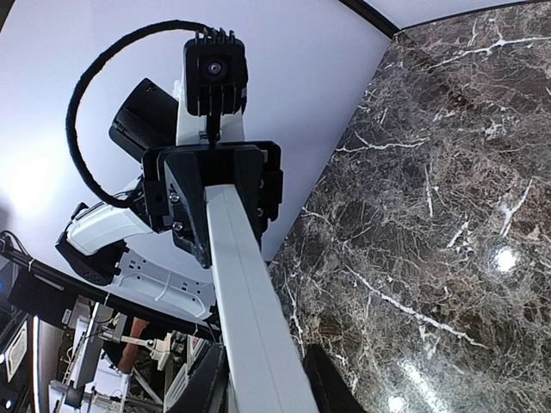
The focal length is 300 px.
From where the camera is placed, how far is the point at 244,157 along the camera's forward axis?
0.186 m

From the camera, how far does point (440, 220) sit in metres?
0.332

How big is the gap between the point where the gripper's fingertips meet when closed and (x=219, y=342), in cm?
82.2

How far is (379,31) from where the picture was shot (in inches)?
25.62

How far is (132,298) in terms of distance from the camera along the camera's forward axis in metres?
0.765

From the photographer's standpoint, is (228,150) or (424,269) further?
(424,269)

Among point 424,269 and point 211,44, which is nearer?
point 211,44

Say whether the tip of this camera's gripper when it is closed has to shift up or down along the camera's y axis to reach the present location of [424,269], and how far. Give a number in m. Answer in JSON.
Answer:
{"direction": "down", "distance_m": 0.026}

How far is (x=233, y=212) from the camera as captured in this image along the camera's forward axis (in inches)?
5.66

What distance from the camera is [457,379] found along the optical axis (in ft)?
0.719

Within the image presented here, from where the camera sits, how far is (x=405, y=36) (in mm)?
557

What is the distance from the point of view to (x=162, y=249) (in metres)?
0.726

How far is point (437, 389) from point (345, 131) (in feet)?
1.862

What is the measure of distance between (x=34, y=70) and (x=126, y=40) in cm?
66.0

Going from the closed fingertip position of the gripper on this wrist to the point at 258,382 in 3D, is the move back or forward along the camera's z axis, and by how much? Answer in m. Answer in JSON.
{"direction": "back", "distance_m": 0.028}

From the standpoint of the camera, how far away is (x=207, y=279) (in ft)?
2.572

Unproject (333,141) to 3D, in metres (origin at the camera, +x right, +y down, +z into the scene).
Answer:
(0.167, -0.166, 0.721)

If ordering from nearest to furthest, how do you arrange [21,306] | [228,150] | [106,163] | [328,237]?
[228,150] < [328,237] < [106,163] < [21,306]

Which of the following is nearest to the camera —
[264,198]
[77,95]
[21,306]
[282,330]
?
[282,330]

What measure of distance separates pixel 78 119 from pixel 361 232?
2.178 feet

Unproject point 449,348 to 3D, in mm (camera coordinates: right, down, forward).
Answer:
(193, 149, 247)

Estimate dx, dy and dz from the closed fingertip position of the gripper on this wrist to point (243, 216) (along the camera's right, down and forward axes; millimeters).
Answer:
(-12, -48, 48)

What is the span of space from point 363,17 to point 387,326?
0.718 metres

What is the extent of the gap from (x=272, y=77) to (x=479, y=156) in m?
0.493

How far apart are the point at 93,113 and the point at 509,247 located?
791 mm

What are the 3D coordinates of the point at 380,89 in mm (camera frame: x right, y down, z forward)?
(252, -262, 587)

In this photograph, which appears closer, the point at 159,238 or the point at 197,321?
the point at 159,238
